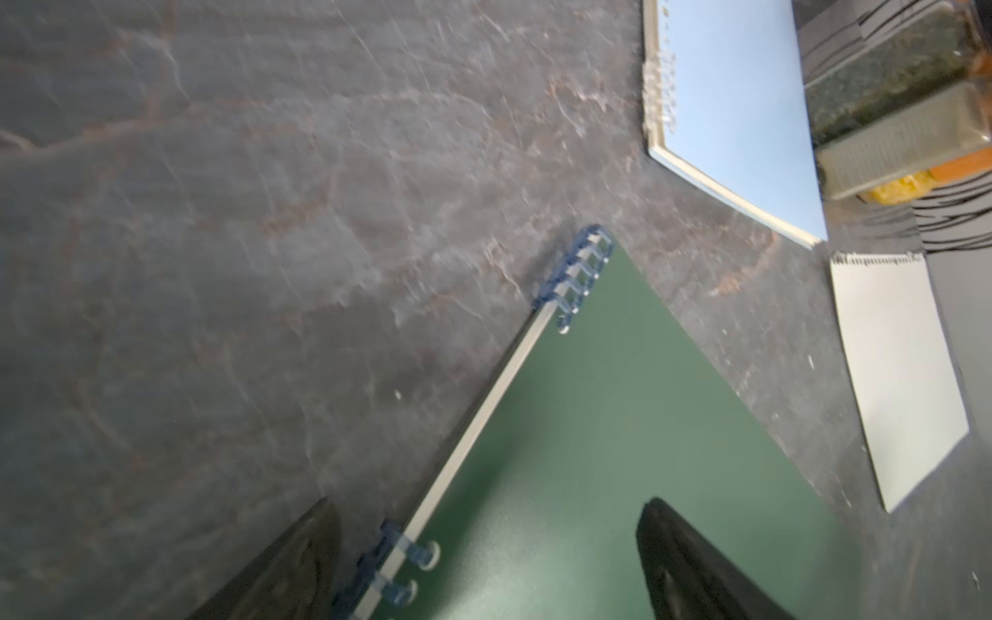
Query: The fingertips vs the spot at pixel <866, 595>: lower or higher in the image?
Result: higher
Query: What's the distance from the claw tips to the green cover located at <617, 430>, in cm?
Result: around 7.7 centimetres
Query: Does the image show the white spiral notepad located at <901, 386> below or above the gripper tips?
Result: above
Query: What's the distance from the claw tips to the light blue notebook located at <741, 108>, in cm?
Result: around 28.6 centimetres
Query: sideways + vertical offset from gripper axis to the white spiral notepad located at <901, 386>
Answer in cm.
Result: right by 36.1 centimetres / down by 10.4 centimetres
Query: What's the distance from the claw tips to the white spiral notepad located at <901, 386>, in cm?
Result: around 41.8 centimetres
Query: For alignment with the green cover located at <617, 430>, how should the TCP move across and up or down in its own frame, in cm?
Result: right by 5.4 centimetres / down by 2.2 centimetres
